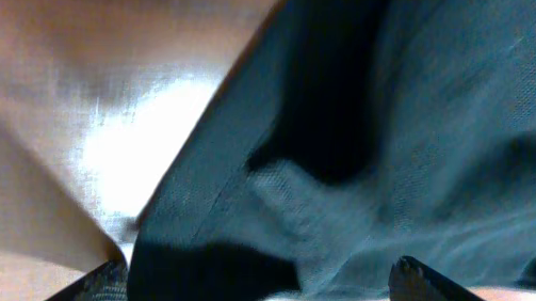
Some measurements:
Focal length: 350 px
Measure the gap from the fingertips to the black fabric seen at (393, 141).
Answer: ~5.2 centimeters
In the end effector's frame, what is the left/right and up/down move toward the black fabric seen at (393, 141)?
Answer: right 3.6 centimeters, up 3.4 centimeters
